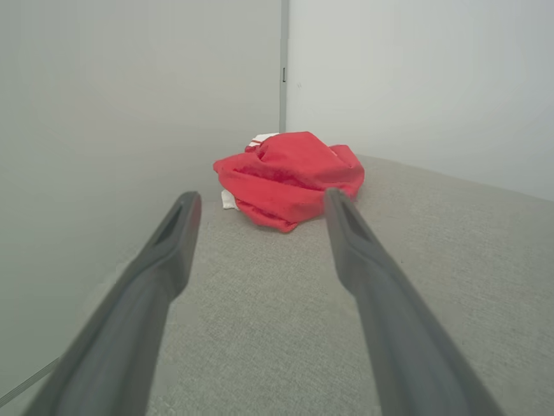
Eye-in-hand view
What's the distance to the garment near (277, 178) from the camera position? 37.7 cm from the camera.
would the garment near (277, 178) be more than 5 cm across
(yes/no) Yes.
